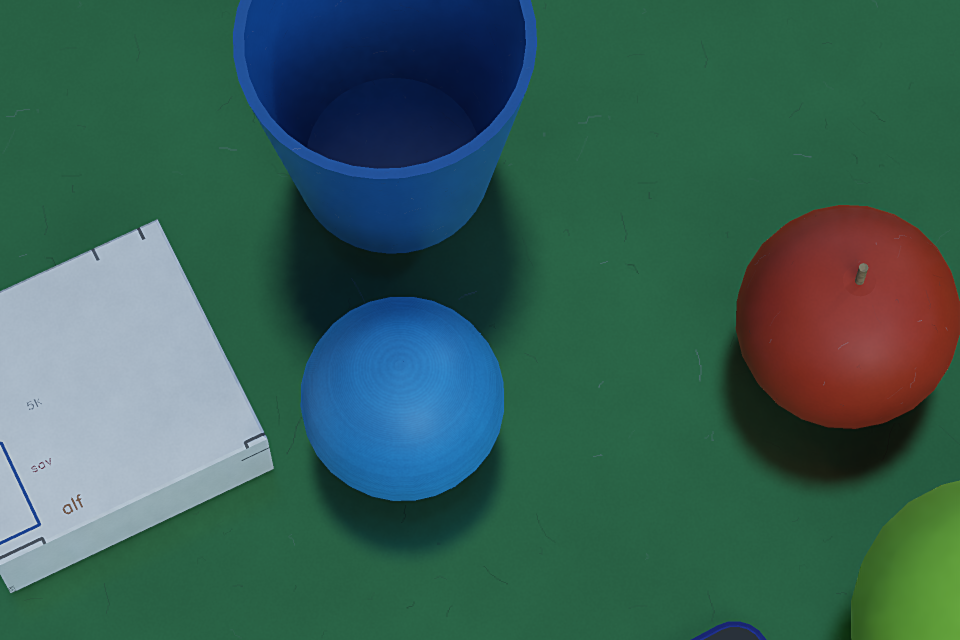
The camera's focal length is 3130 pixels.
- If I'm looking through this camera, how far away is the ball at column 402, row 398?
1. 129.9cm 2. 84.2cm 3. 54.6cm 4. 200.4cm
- 2.
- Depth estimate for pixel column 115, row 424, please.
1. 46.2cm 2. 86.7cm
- 2.
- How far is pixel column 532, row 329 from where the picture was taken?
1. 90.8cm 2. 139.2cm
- 1.
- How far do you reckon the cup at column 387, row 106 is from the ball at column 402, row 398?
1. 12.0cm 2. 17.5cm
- 1.
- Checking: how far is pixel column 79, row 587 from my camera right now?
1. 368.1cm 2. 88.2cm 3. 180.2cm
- 2.
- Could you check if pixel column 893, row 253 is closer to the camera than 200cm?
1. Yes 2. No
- 1.
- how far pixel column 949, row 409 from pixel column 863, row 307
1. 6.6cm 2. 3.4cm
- 1.
